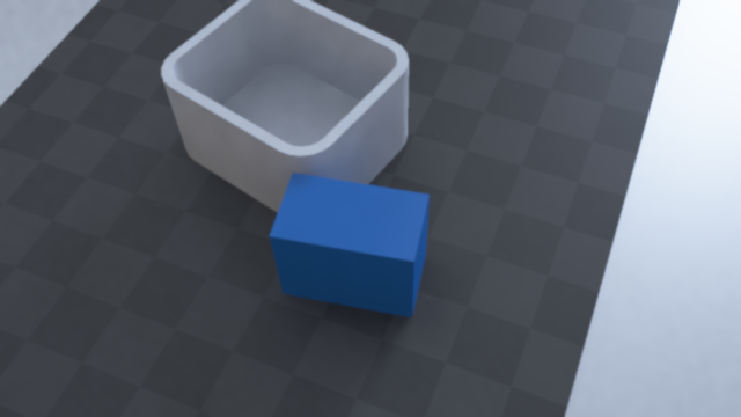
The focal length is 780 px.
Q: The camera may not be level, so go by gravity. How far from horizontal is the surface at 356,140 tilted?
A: Roughly 90 degrees
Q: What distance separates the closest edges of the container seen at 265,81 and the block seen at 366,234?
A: Roughly 5 millimeters
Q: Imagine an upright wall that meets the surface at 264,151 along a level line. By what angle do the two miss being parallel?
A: Roughly 0 degrees
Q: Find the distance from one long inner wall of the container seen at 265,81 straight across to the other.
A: Roughly 91 millimeters
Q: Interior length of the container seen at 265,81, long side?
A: Roughly 107 millimeters
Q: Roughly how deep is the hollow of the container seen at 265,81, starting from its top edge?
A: Roughly 58 millimeters
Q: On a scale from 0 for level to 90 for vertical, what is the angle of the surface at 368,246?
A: Roughly 0 degrees
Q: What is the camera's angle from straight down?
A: Roughly 36 degrees
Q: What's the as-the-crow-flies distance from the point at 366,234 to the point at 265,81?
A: Roughly 181 millimeters
